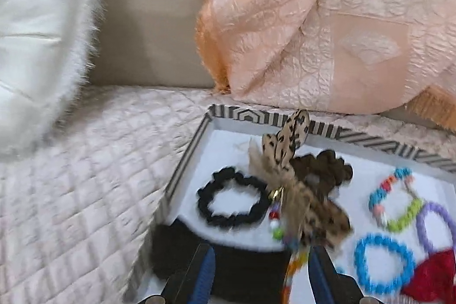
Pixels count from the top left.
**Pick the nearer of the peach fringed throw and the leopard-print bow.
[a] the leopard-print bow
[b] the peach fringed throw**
a

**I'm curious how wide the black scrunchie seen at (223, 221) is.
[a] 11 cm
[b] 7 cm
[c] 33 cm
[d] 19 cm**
b

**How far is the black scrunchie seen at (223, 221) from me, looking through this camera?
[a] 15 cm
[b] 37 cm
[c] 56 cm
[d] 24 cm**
d

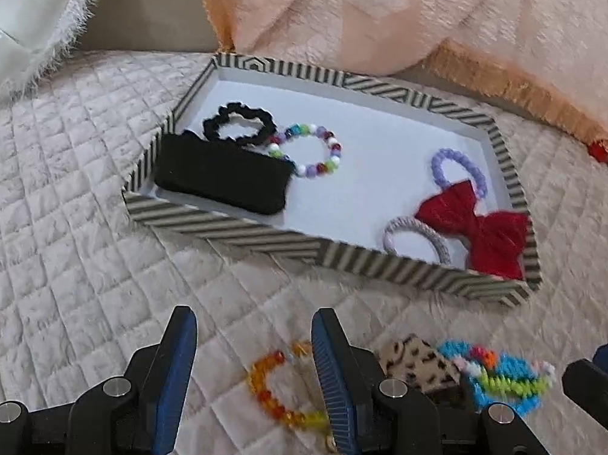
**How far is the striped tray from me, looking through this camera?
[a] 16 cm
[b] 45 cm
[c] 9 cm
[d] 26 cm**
d

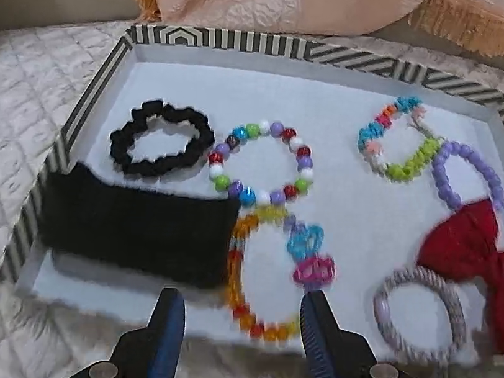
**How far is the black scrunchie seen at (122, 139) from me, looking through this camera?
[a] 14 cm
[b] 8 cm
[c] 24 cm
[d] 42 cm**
c

